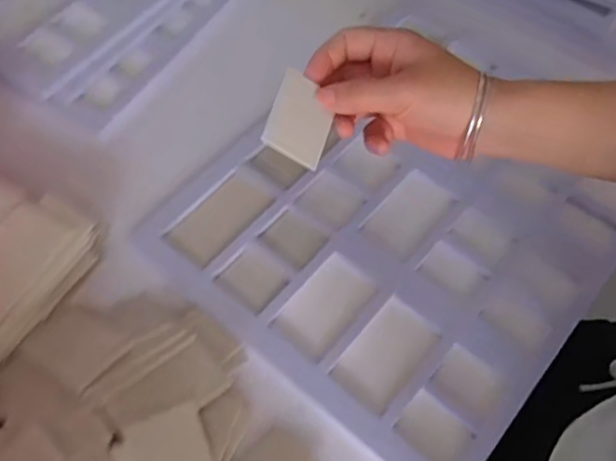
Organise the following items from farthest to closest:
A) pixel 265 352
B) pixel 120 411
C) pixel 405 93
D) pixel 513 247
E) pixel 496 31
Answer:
pixel 496 31, pixel 513 247, pixel 265 352, pixel 120 411, pixel 405 93

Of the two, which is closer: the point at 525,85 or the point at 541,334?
the point at 525,85

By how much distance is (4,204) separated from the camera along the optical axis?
1.703 ft

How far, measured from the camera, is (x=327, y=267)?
1.782ft

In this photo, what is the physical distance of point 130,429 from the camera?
444mm

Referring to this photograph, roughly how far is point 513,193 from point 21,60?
50.8 centimetres

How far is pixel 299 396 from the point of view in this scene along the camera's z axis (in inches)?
19.17

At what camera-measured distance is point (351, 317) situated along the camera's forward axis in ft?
1.717

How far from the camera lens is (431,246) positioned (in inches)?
21.70

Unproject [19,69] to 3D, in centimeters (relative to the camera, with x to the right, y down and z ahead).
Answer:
(-29.2, -16.3, 62.8)

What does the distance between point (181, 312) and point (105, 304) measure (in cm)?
6.6

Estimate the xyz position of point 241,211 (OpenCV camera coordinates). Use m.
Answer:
(-0.061, -0.017, 0.575)

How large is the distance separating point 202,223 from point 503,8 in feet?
1.396

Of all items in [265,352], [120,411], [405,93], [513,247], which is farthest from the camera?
[513,247]

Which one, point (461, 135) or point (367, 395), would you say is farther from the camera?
point (367, 395)

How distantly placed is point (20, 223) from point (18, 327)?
85 mm

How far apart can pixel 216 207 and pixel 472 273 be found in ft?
0.789

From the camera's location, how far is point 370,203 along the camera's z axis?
580 millimetres

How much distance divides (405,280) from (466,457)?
15.2 cm

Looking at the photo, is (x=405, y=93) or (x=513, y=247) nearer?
(x=405, y=93)

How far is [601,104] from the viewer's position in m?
0.368

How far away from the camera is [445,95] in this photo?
372 mm

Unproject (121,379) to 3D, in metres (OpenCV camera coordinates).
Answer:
(-0.142, 0.114, 0.470)
